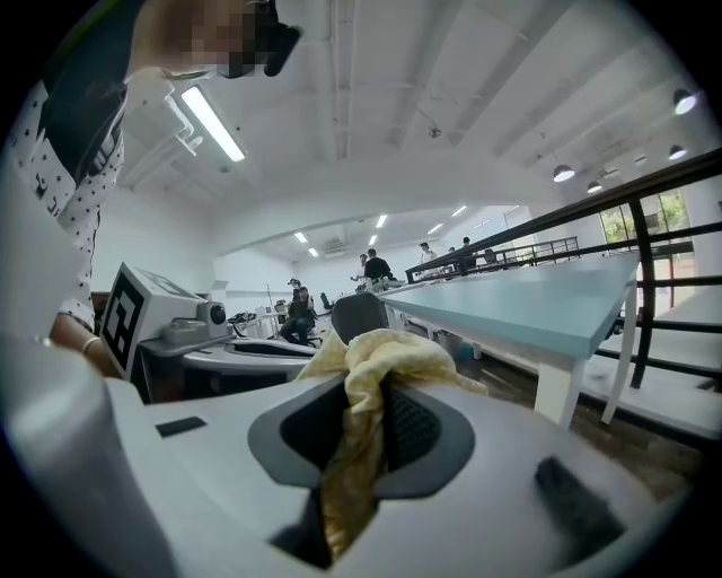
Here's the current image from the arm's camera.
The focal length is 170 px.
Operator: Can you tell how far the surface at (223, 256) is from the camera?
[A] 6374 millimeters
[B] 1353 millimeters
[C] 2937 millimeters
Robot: C
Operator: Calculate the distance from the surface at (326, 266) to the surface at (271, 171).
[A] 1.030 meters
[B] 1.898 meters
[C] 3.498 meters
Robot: C
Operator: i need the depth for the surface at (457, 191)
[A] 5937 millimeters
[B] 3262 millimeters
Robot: B
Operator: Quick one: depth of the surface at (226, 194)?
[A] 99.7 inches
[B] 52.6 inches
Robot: A
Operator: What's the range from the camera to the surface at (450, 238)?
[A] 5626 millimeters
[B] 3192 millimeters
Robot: A
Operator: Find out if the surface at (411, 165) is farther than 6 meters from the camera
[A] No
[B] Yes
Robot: A
